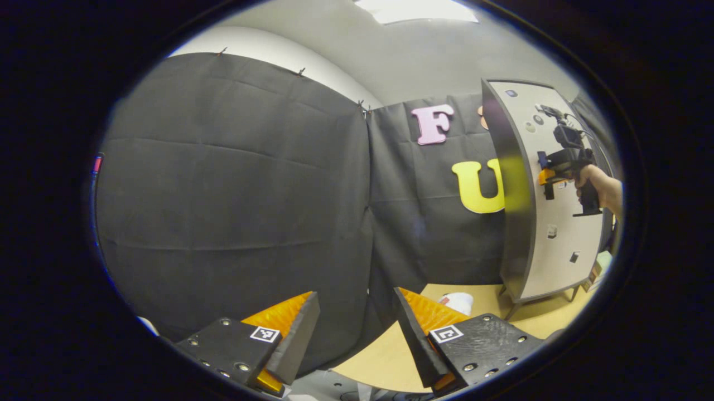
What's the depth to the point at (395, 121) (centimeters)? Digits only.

122.4

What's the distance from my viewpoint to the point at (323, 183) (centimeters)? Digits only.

95.8

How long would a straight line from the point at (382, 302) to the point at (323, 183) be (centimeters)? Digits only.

101.9

